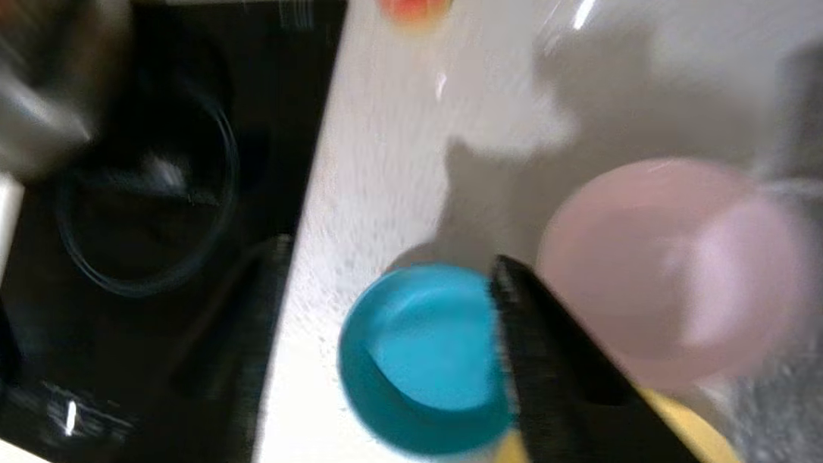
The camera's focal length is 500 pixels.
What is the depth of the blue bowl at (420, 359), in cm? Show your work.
True size ≈ 12.3 cm
Edges: (406, 267), (436, 458)
Size in pixels = √((436 - 406)² + (458 - 267)²) = 193 px
Depth = focal length · true size / size in pixels = 500 · 12.3 / 193 = 31.9 cm
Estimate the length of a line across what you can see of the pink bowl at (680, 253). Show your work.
True size ≈ 13.2 cm
Edges: (608, 172), (771, 354)
Size in pixels = √((771 - 608)² + (354 - 172)²) = 244 px
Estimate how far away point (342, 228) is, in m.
0.38
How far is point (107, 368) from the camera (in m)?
0.43
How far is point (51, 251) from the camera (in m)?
0.47
